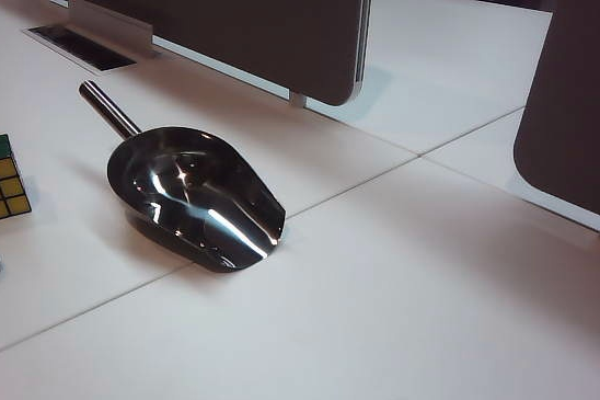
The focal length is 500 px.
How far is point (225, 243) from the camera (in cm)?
40.2
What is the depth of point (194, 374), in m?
0.319
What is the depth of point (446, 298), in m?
0.367
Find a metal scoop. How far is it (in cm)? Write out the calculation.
Pixel: (194, 197)
Edge pixels: (145, 235), (196, 129)
Size in the image = sqrt((196 - 145)^2 + (235 - 129)^2) = 118 px
True size ≈ 11.4 cm
Distance from the camera = focal length * true size / size in the image = 500 * 11.4 / 118 = 48.3 cm
